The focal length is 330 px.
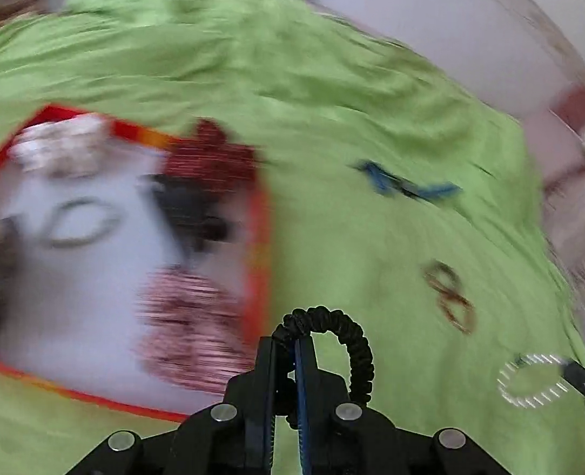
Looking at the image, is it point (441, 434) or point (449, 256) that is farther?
point (449, 256)

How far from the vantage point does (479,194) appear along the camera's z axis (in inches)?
22.83

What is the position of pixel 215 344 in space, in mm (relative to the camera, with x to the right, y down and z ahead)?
(-49, 67, 198)

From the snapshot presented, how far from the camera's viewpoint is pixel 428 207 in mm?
543

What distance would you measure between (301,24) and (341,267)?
45.3 cm

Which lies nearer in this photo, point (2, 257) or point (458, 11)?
point (2, 257)

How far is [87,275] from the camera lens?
0.208 metres

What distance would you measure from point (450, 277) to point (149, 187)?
1.315 ft

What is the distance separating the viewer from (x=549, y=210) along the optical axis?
661mm

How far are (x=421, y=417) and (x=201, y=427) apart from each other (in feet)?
0.888

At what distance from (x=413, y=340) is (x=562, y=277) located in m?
0.552

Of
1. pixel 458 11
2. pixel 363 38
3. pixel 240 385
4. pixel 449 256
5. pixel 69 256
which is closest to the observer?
pixel 240 385

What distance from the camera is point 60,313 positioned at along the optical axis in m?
0.180

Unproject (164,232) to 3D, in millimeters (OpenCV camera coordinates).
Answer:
(-108, -5, 267)

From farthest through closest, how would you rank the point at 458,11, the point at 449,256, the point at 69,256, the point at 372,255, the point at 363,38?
the point at 458,11, the point at 363,38, the point at 449,256, the point at 372,255, the point at 69,256

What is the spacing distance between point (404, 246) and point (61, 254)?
396mm

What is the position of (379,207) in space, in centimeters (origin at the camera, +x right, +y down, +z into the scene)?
(12.3, -4.3, 45.9)

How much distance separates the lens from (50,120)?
273 mm

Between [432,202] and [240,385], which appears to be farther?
[432,202]

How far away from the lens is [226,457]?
59 millimetres

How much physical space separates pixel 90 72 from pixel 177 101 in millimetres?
146

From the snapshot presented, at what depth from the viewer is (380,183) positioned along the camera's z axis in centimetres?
49.7

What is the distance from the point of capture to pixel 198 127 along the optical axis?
307 millimetres
